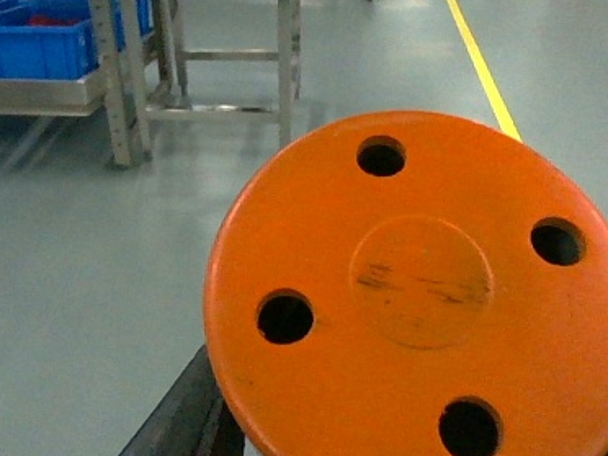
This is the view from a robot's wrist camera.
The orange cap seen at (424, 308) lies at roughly 6.5 centimetres from the camera.
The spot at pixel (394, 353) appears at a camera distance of 6.5 centimetres.
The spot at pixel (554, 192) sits 6.8 centimetres from the camera.
